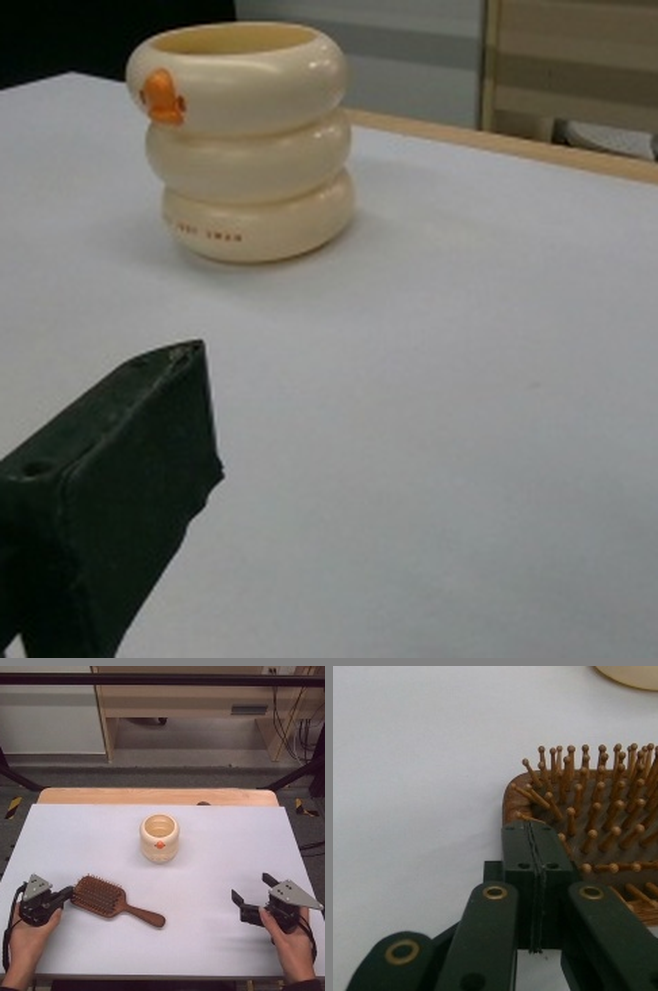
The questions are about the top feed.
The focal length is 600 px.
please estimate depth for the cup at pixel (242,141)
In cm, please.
Close to 27.6 centimeters.
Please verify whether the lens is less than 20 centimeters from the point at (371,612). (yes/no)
yes
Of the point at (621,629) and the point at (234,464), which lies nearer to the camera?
Should be the point at (621,629).
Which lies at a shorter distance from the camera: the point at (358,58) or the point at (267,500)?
I'd say the point at (267,500).
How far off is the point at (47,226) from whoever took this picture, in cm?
36.9 centimeters.
